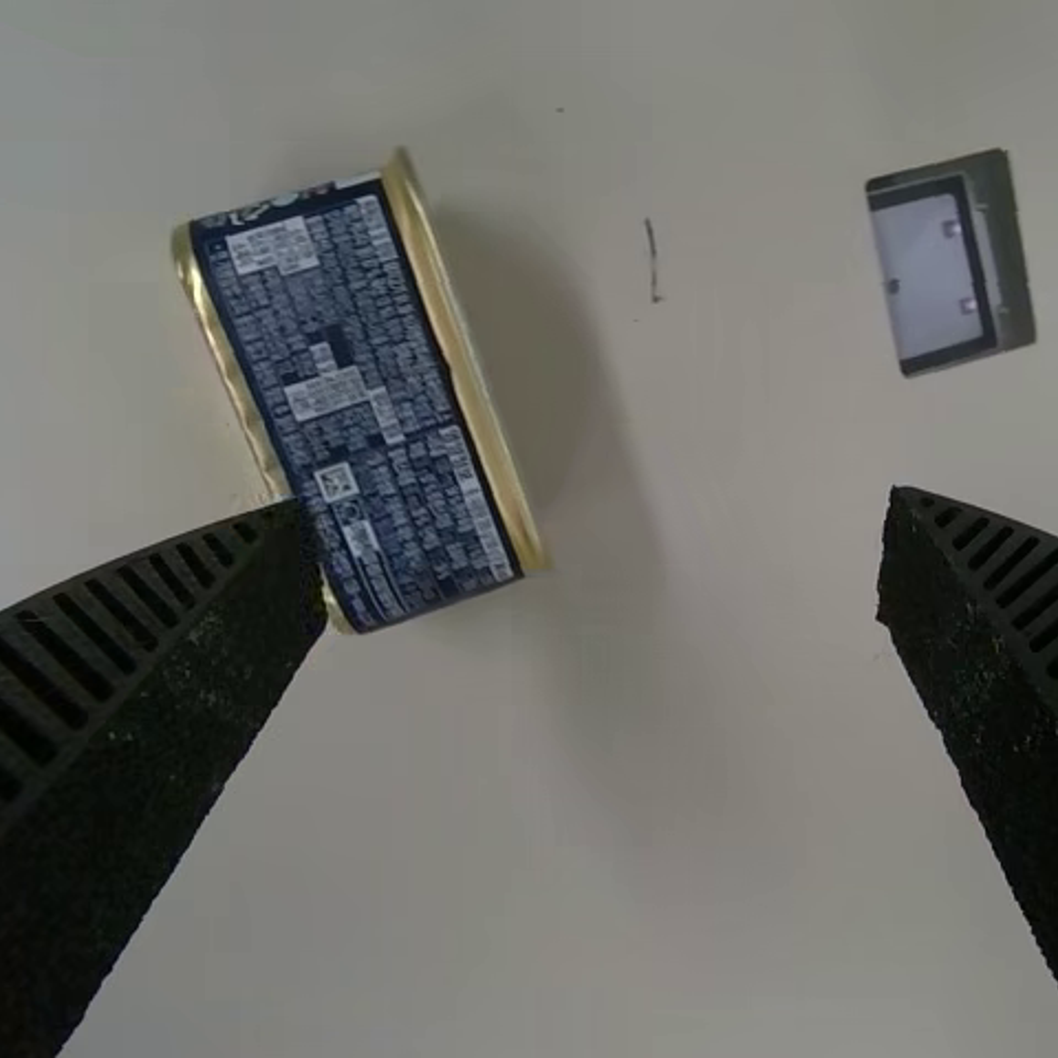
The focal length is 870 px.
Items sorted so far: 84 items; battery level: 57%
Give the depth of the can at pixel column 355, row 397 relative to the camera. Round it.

roughly 7 inches

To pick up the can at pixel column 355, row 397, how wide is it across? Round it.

roughly 2 inches

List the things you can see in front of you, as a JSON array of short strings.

["can with a dark blue label and gold rims", "small grey and black rectangular object with a pale panel", "two black gripper fingers", "pale surface with a thin dark mark"]

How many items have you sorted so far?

I have sorted 84 items so far.

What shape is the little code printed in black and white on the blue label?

Roughly square.

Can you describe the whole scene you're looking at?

A can with gold rims and a dark blue label covered in small print lies on its side on a plain, pale surface, next to my left gripper finger. Towards the upper right is a small grey and black rectangular object with a pale panel. My two black fingers reach in from the left and right sides, with an open gap between them.

